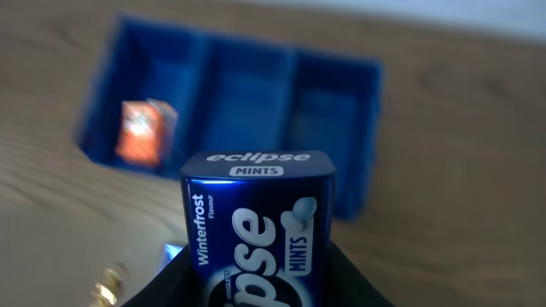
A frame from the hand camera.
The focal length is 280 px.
Which one's nearer, the dark blue mint tin @ (255, 230) or the tray @ (342, 128)?
the dark blue mint tin
Which one's nearer, the orange candy @ (143, 132) or pixel (25, 155)?
the orange candy @ (143, 132)
Give me the range from the camera to pixel (462, 192).
0.340 m
In this picture, how far from the camera is pixel (395, 159)?
0.350 m
dist the dark blue mint tin @ (255, 230) to the orange candy @ (143, 132)?
0.288 m
